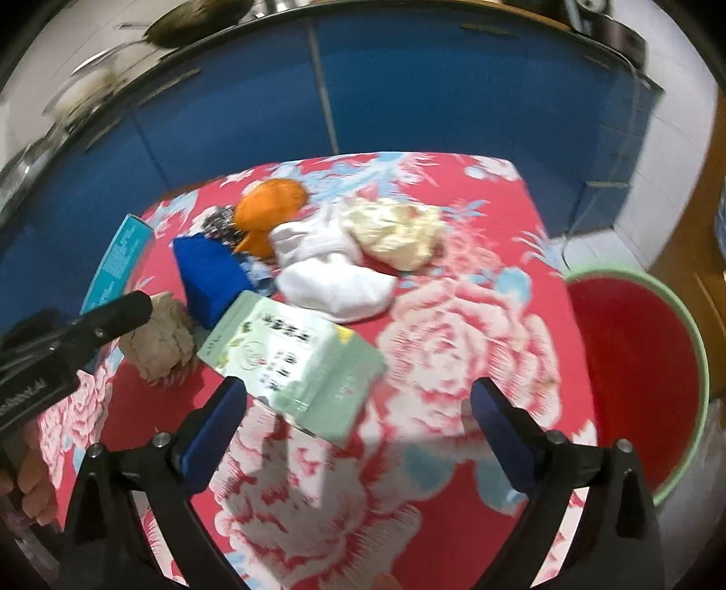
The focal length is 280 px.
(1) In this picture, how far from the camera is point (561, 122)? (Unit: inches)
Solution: 19.7
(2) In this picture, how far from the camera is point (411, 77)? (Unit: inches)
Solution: 16.4
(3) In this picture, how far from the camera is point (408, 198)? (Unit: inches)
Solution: 9.8
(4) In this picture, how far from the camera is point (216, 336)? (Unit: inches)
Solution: 6.1
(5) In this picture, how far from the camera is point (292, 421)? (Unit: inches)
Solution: 4.8
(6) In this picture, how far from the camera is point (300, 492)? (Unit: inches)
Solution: 4.7
